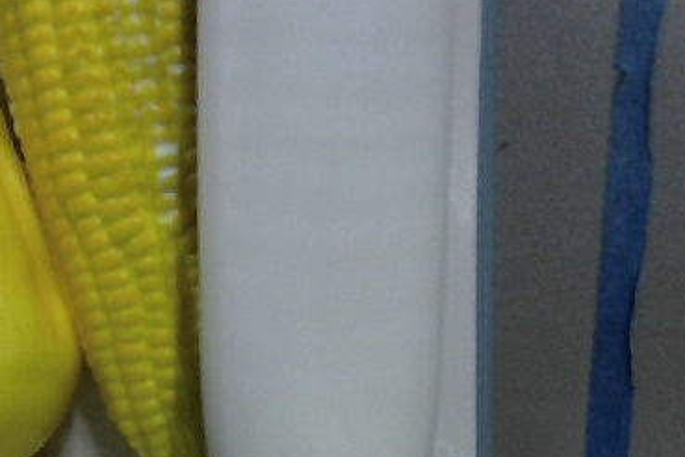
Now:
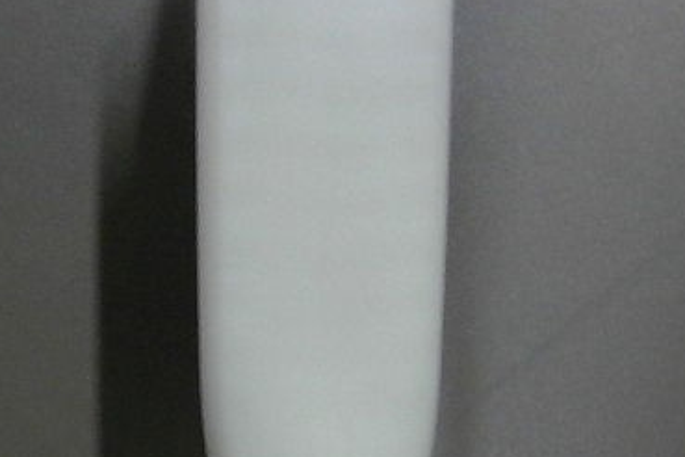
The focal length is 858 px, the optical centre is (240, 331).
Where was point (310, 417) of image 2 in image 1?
moved
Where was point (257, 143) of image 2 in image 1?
moved
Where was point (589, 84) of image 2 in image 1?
out of view
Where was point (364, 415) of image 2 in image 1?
moved
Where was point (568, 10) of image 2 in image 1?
out of view
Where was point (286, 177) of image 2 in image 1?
moved
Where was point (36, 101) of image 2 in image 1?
out of view
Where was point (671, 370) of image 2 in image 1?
out of view
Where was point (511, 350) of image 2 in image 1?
out of view
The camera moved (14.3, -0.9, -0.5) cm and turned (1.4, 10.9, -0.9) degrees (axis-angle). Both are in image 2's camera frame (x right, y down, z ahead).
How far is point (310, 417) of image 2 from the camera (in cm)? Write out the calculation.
In image 1: it moved, so can't triangulate
Depth ≈ 12.6 cm
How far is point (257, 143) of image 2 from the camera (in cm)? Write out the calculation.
In image 1: it moved, so can't triangulate
Depth ≈ 12.6 cm
